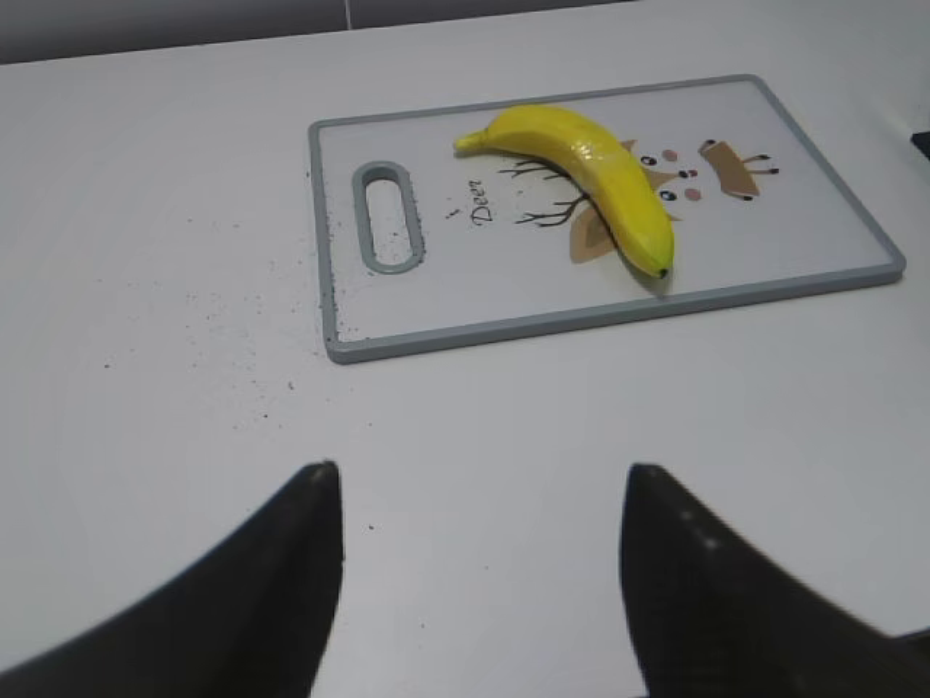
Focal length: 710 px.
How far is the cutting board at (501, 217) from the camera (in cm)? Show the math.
True size ~ 35.4 cm
Edges: (318, 244), (833, 170)
Size in the image = sqrt((833 - 318)**2 + (244 - 170)**2) = 520 px
Depth = focal length * true size / size in the image = 710 * 35.4 / 520 = 48.3 cm
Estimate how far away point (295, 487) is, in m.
0.106
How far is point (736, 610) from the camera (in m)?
0.077
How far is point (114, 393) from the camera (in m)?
0.405
